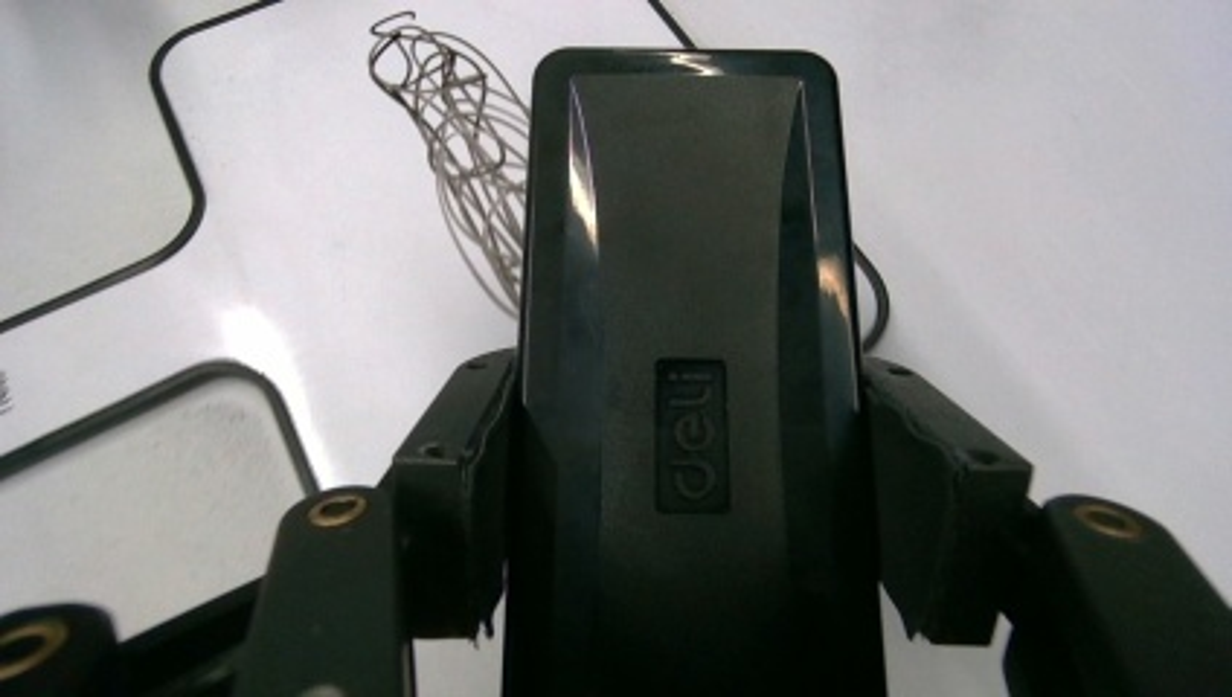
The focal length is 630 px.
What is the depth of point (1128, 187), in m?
0.195
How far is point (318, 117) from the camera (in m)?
0.202
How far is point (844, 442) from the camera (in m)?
0.076
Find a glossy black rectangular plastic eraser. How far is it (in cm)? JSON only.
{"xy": [695, 535], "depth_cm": 7.4}
